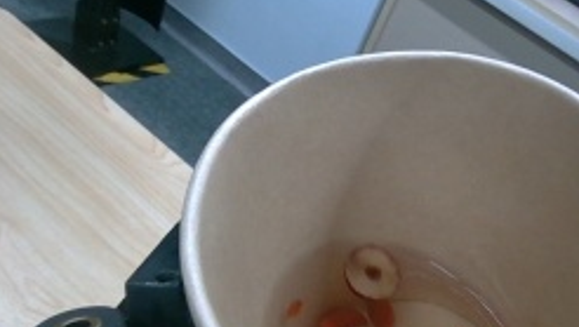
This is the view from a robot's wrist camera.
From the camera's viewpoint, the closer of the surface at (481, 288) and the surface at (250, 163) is the surface at (250, 163).
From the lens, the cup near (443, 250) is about twelve centimetres away.
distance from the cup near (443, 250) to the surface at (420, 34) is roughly one hundred thirty-nine centimetres
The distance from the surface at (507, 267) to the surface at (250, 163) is six centimetres.
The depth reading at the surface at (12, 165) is forty-eight centimetres.
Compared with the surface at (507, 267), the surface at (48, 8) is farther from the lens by one hundred seventy centimetres.
